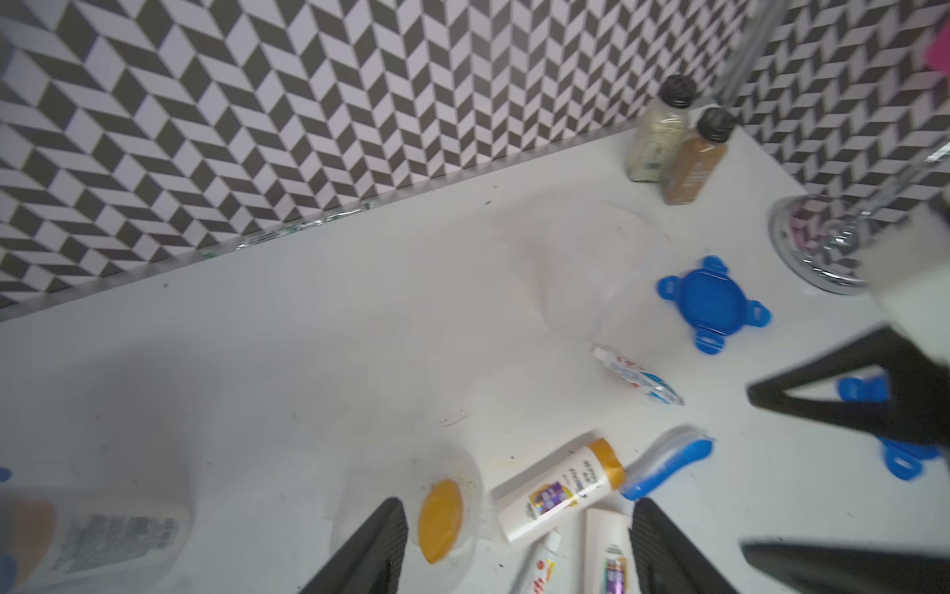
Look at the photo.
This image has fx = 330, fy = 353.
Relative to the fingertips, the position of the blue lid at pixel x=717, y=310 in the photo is higher.
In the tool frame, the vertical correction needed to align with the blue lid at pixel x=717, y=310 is 8.0 cm down.
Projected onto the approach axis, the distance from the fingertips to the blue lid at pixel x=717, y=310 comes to 29.2 cm.
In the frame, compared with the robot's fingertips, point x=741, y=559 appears lower.
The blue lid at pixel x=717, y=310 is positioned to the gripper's right.
